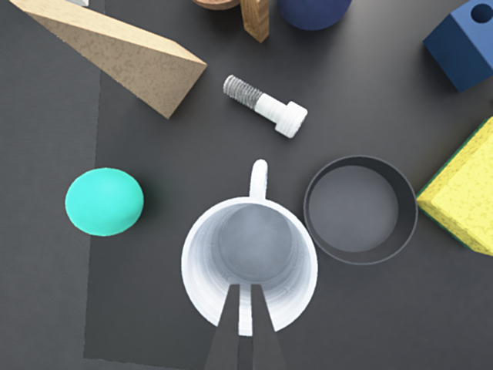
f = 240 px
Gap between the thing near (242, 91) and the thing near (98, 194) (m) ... 0.129
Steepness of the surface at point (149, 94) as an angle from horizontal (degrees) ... 90
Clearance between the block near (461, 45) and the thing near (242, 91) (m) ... 0.141
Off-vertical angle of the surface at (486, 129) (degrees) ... 1
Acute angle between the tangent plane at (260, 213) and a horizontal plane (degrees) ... 0
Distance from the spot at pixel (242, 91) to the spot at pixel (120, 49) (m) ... 0.111
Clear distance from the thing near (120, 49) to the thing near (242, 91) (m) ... 0.039
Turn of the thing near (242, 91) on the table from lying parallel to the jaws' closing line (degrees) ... 32
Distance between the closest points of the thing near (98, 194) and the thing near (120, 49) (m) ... 0.071
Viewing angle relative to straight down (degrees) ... 7
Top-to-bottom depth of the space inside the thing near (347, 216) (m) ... 0.019
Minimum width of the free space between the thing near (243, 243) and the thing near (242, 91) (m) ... 0.045
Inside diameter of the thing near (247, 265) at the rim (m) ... 0.083
